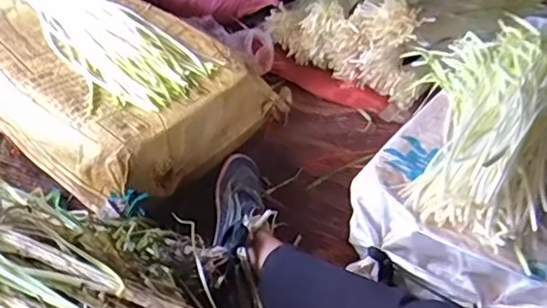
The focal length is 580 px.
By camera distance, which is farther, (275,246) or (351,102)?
(351,102)

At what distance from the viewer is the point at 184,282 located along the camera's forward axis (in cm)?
78.4

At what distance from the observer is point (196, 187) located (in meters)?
1.116

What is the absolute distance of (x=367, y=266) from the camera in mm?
877

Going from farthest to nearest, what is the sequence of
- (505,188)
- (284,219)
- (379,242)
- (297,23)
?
(297,23), (284,219), (379,242), (505,188)

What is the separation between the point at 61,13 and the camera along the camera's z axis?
1.125 m

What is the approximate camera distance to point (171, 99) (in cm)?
95.9

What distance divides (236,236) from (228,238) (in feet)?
0.053

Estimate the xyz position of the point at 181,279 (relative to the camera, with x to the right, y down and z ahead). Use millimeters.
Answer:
(-127, 173, 785)

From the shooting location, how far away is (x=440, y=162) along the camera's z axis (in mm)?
881

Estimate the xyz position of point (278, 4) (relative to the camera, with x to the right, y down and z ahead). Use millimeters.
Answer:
(10, -372, 1476)

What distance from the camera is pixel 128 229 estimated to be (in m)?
0.837

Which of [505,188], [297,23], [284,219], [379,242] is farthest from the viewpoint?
[297,23]

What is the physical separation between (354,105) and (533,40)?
385 mm

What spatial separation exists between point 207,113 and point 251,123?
15.3 centimetres

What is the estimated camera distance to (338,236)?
0.996 metres

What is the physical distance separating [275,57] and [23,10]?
577mm

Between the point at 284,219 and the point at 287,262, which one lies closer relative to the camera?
the point at 287,262

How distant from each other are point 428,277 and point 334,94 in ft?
1.975

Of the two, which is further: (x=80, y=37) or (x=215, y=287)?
(x=80, y=37)

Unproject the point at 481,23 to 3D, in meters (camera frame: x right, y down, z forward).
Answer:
(0.473, -0.297, 1.394)

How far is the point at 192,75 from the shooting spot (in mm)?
1005

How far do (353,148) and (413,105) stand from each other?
19.9 centimetres
